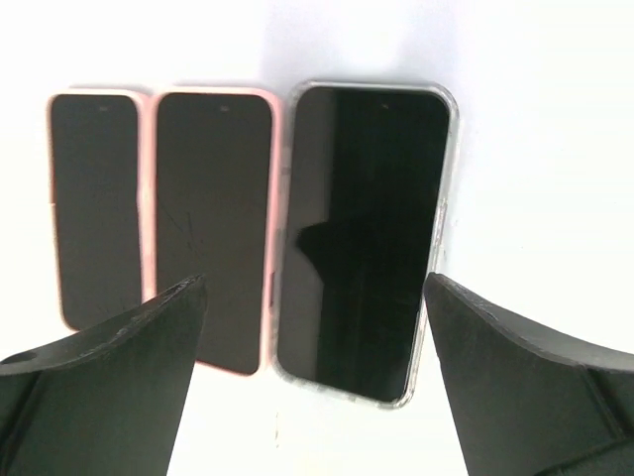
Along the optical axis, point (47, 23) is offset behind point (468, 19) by 2.5 inches.
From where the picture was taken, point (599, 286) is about 6.1 inches away.
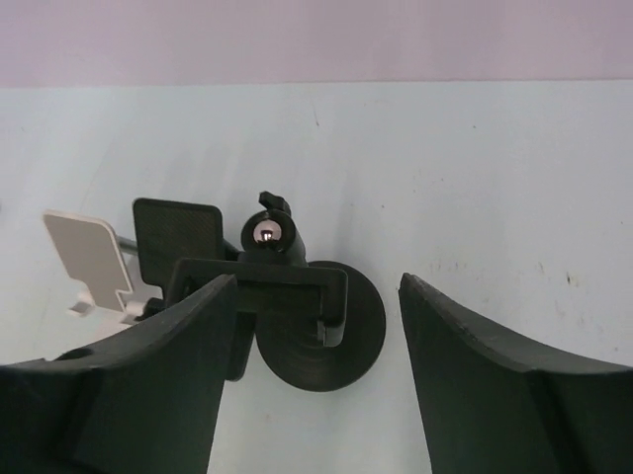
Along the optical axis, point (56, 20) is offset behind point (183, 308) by 13.0 inches.
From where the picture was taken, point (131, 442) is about 2.7 inches away.
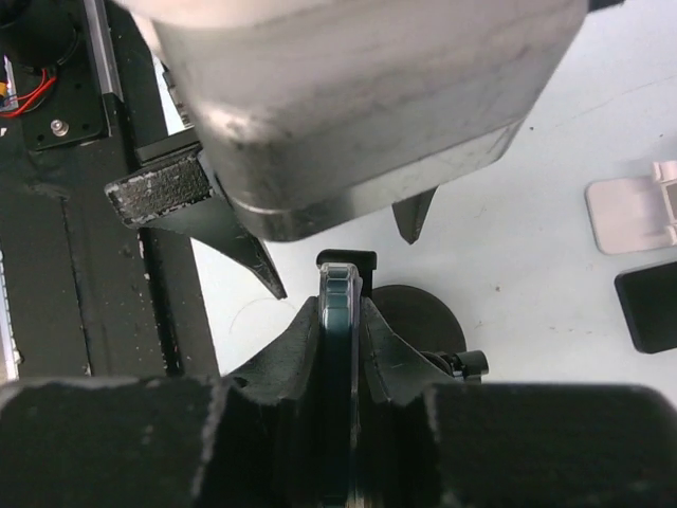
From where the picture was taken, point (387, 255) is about 14.2 inches away.
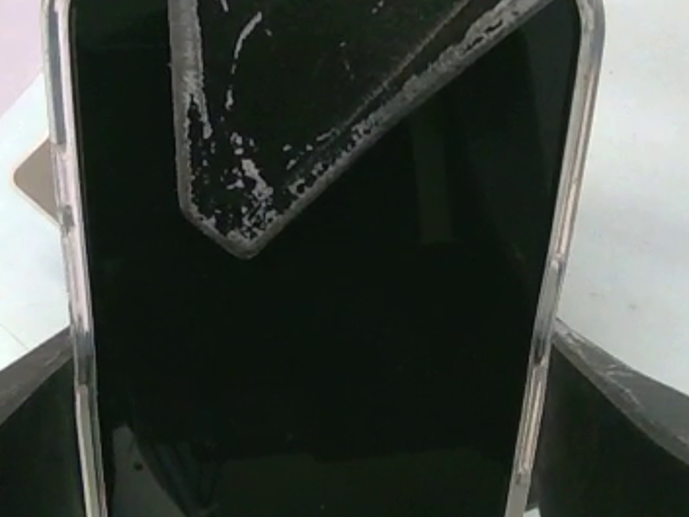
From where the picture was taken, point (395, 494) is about 5.3 inches away.
